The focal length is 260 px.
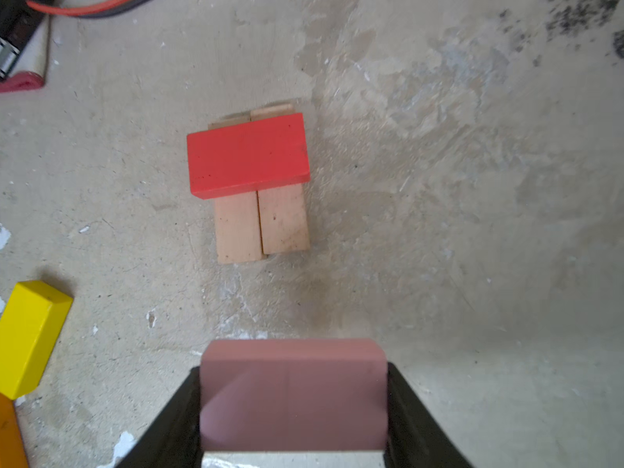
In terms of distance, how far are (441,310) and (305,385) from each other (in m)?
0.10

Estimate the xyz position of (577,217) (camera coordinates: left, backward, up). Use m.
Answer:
(-0.136, -0.150, 0.008)

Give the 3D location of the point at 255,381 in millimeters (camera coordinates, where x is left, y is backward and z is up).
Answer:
(18, -81, -43)

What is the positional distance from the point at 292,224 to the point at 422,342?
0.299ft

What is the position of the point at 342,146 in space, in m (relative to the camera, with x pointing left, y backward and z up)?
(-0.017, -0.155, 0.048)

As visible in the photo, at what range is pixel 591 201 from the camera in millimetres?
151

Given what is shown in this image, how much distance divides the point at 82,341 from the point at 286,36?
0.22 metres

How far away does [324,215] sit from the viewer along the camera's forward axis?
153 millimetres

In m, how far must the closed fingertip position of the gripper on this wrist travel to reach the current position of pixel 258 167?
0.09

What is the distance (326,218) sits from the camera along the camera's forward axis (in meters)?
0.15

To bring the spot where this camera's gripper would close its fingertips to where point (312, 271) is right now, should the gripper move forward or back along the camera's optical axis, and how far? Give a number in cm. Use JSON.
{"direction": "forward", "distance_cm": 5.7}

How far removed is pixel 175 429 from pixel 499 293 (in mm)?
158

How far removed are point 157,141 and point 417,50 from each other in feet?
0.54

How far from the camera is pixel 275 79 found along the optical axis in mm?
159

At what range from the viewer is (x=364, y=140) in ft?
0.51

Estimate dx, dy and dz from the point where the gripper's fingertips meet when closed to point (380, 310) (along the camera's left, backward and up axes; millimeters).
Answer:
(-47, -55, 11)

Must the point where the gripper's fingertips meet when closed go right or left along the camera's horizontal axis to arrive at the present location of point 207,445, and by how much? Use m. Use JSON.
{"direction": "left", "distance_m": 0.022}

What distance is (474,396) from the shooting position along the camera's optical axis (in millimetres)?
146

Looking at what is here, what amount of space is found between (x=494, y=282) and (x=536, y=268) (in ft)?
0.07

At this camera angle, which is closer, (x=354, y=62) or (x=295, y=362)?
(x=295, y=362)

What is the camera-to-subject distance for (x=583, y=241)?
0.15 meters

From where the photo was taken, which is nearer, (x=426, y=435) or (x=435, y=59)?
(x=426, y=435)

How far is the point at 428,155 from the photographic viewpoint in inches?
6.07

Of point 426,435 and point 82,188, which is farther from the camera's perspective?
point 82,188

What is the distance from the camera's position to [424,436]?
0.223ft
